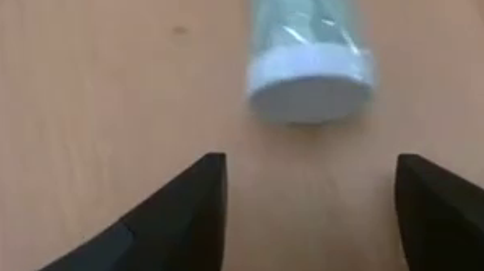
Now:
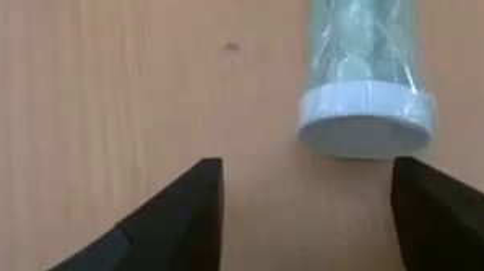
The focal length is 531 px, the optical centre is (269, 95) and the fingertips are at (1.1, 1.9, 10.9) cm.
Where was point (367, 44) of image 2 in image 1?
[307, 10]
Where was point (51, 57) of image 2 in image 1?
[0, 56]
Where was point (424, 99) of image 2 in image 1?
[364, 56]
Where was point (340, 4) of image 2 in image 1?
out of view
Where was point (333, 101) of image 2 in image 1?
[278, 67]
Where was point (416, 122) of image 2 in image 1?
[359, 79]
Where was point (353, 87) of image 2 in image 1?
[295, 51]
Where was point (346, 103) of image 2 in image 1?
[290, 67]
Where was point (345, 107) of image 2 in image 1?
[289, 72]
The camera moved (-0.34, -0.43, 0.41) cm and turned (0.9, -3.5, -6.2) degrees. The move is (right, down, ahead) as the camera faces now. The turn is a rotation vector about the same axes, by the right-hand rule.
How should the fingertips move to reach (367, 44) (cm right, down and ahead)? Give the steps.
Same point in image 1: (307, 10)
Lens distortion: small
Without the rotation = (307, 10) rotated by (-0.9, 3.5, 6.2) degrees = (348, 24)
Shift in y = 24 - 44 = -20 px
Pixels from centre = 24 - 95 = -71 px
Depth = (focal length * move down - pixels from centre * move ahead) / shift = (531 * (-0.43) - (-71) * 0.41) / (-20) = (-228.33 - (-29.11)) / (-20) = -199.22 / (-20) = 10.0 cm
Right of the camera = (x - centre x) * depth / focal length = (367 - 269) * 10.0 / 531 = 1.8 cm
Down from the camera = (y - centre y) * depth / focal length = (44 - 95) * 10.0 / 531 = -1.0 cm
Offset = (right, down, depth) - fingertips = (1.8, -1.0, 10.0) - (1.1, 1.9, 10.9) = (0.7, -2.9, -0.9) cm
Is that point where the fingertips would close? no
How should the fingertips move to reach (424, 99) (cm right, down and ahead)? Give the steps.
Same point in image 1: (364, 56)
Lens distortion: small
Without the rotation = (364, 56) rotated by (-0.9, 3.5, 6.2) degrees = (401, 76)
Shift in x = 401 - 424 = -23 px
Pixels from centre = 401 - 269 = 132 px
Depth = (focal length * move right - pixels from centre * move ahead) / shift = (531 * (-0.34) - 132 * 0.41) / (-23) = (-180.54 - 54.12) / (-23) = -234.66 / (-23) = 10.2 cm
Right of the camera = (x - centre x) * depth / focal length = (424 - 269) * 10.2 / 531 = 3.0 cm
Down from the camera = (y - centre y) * depth / focal length = (99 - 95) * 10.2 / 531 = 0.1 cm
Offset = (right, down, depth) - fingertips = (3.0, 0.1, 10.2) - (1.1, 1.9, 10.9) = (1.9, -1.8, -0.7) cm
Is that point where the fingertips would close? no
